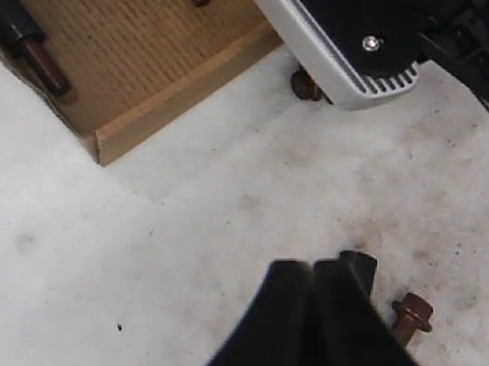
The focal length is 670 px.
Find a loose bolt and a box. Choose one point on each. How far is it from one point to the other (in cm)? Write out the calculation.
Loose bolt: pixel (414, 312), depth ≈ 30.0 cm
Box: pixel (187, 101), depth ≈ 31.7 cm
Gap across the image ≈ 14.0 cm
Depth gap = 31.7 − 30.0 = 1.7 cm
Distance = √(gap across the image² + depth gap²) = √(14.0² + 1.7²) = 14.1 cm
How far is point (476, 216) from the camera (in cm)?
34.0
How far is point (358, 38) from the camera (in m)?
0.20
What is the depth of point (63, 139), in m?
0.31
